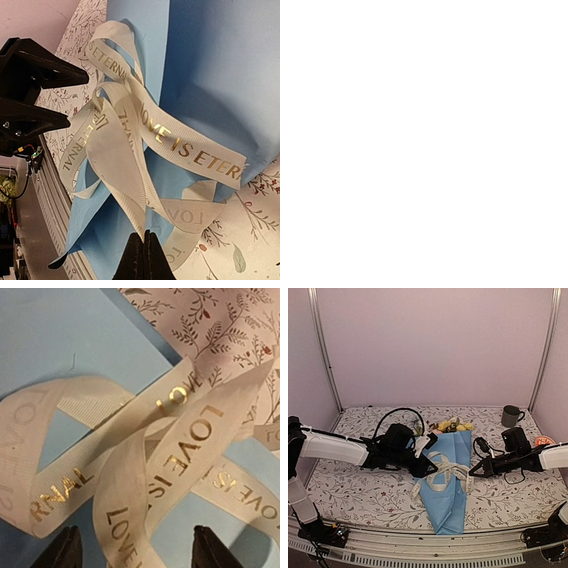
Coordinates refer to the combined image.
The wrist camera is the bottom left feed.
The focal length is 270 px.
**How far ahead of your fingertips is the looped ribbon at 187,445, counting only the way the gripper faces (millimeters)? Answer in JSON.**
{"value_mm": 31}

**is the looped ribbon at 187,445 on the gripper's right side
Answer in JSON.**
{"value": true}

